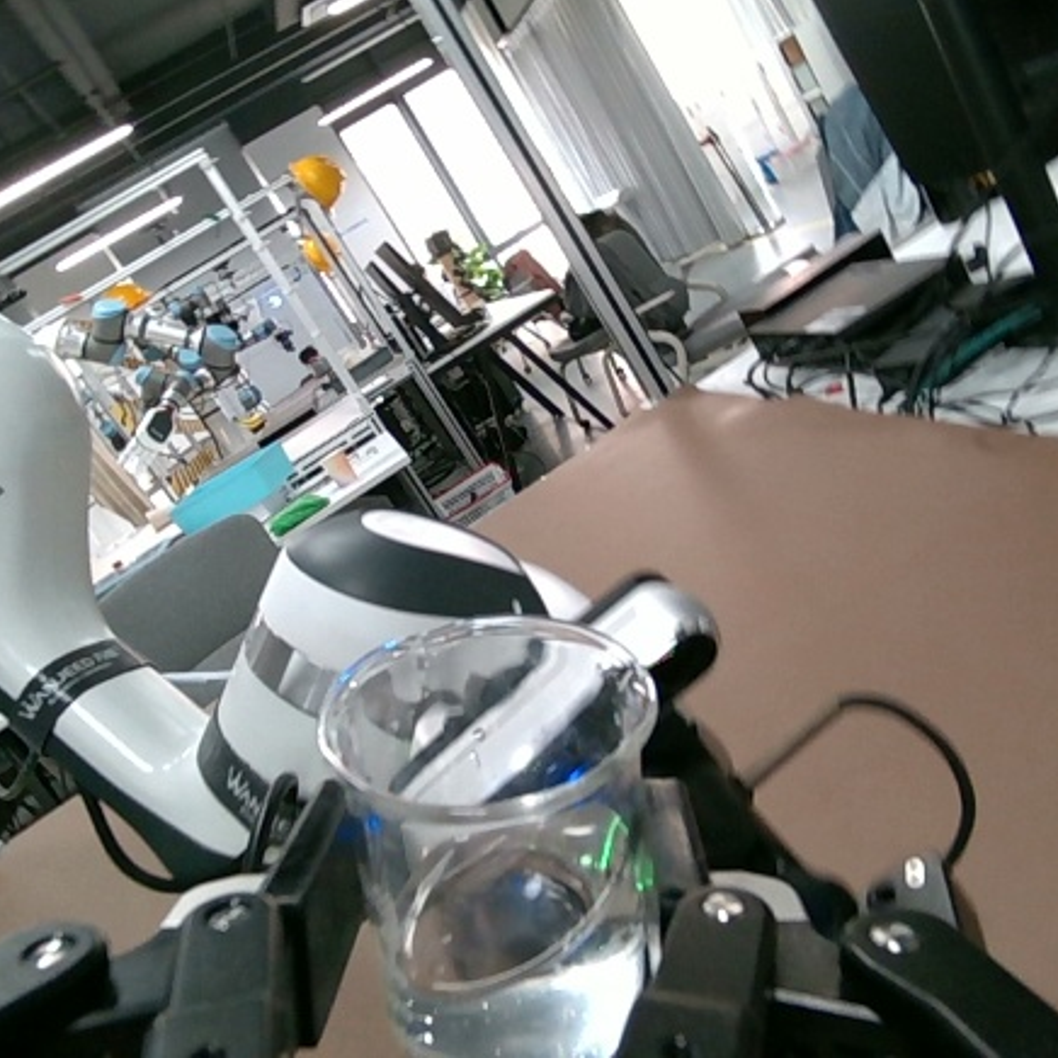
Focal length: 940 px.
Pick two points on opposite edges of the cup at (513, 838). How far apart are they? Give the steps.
Actual size: about 4.3 cm
Endpoints: (360, 838), (644, 838)
Apparent size = 644 - 360 = 284 px
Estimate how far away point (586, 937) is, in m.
0.139
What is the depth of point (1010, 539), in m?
0.616
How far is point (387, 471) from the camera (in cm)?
239.6
